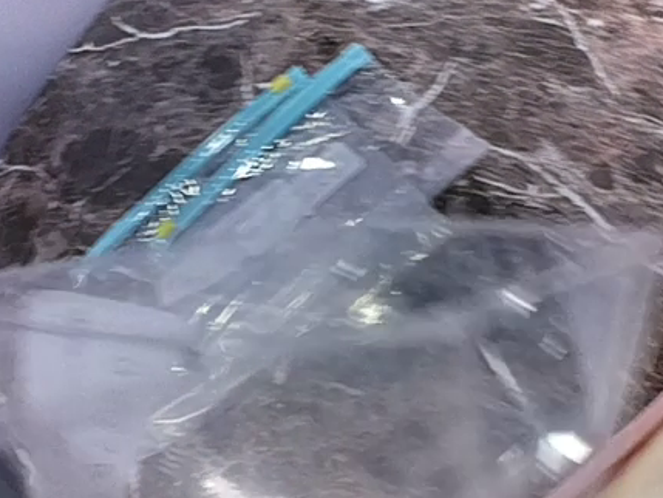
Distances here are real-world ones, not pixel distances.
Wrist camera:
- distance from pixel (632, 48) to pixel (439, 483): 275 millimetres
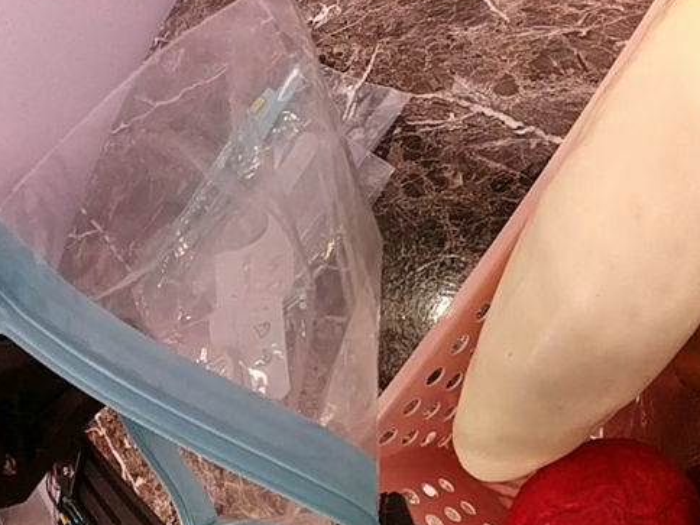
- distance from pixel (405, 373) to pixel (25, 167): 684 millimetres
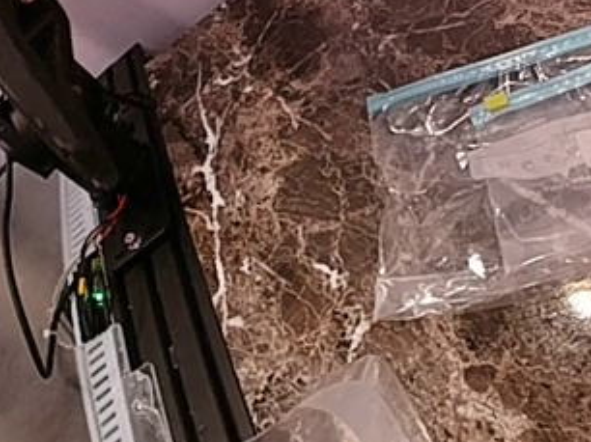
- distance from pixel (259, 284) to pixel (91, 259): 188 millimetres
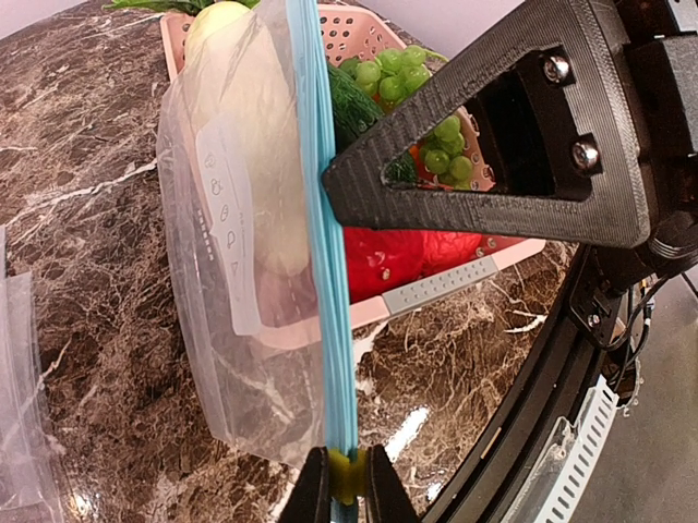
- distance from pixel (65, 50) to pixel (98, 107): 140 millimetres
